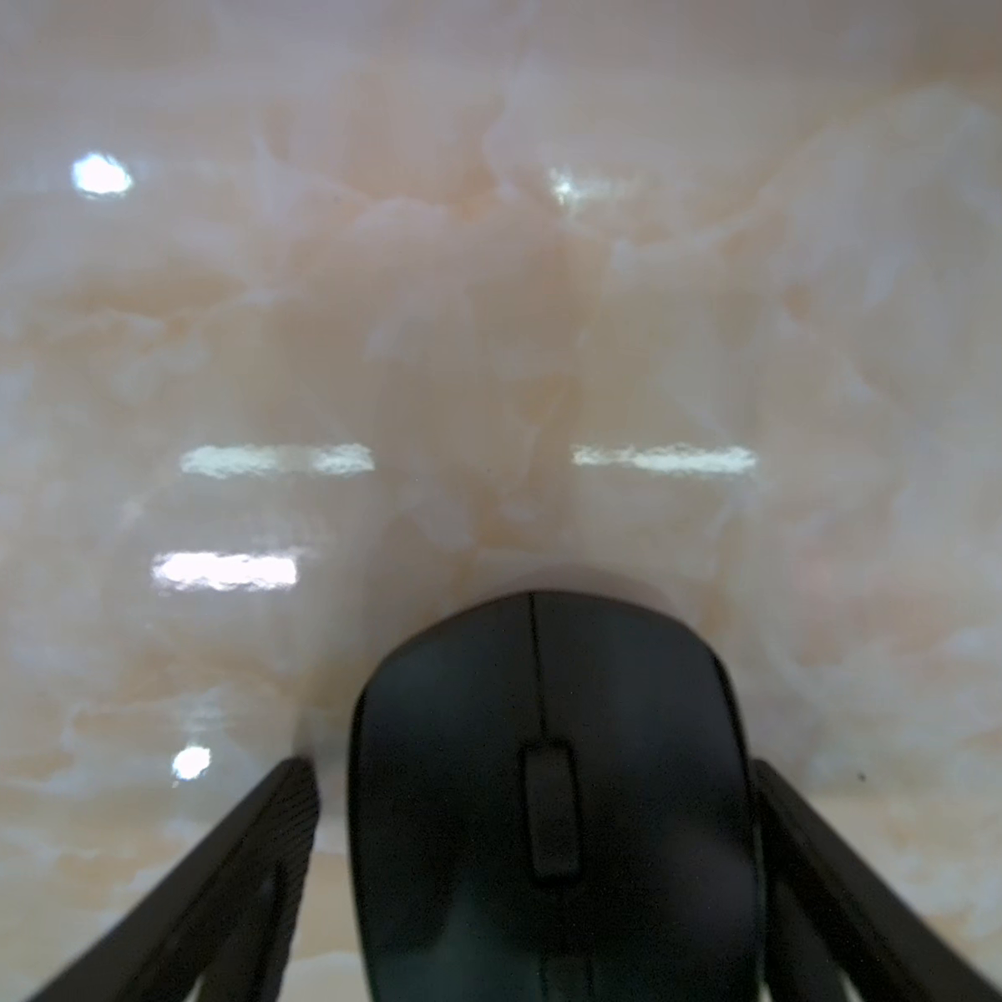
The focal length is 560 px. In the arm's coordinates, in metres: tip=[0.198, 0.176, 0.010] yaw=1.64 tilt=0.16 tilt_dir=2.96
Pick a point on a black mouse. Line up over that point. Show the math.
Black mouse: at (605, 853)
Spot straight below the gripper: (527, 800)
Gap right in the image ~ 0.010 m
Gap up in the image ~ 0.011 m (measured parallel to the ground, though from here the point appears below the landing spot)
Image right, in the arm's axes = (cos(yaw), sin(yaw)) = (cos(1.64), sin(1.64)) = (-0.069, 0.998)
Image up, in the arm's axes = (-sin(yaw), cos(yaw)) = (-0.998, -0.069)
Move = gap right * image right + gap up * image up = 0.010 * (-0.069, 0.998) + 0.011 * (-0.998, -0.069) = (-0.012, 0.009) m
Goal = tip + move = (0.198, 0.176) + (-0.012, 0.009) = (0.186, 0.185) m
Distance to move = sqrt((-0.012)**2 + 0.009**2) = 0.015 m
Lined up already (within 0.02 m)? 0.015 < 0.02, so yes
